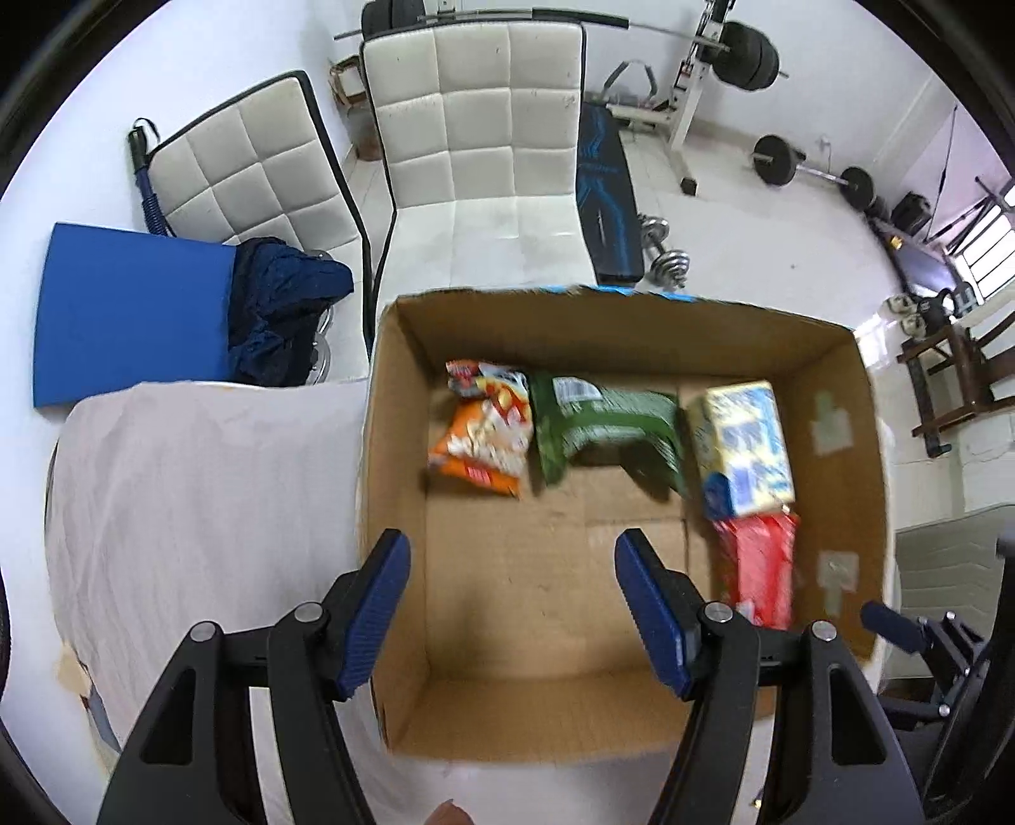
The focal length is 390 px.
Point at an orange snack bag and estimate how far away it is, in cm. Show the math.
Location: (484, 445)
Edges: (473, 483), (496, 364)
Size in pixels = √((496 - 473)² + (483 - 364)²) = 121 px
Actual size ≈ 7.7 cm
Depth = focal length · actual size / size in pixels = 390 · 7.7 / 121 = 24.8 cm
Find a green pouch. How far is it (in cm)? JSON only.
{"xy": [628, 428], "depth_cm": 24.0}
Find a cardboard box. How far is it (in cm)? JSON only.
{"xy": [738, 442], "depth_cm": 23.7}
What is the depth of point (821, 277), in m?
1.18
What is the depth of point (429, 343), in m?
0.24
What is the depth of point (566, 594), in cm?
26.0
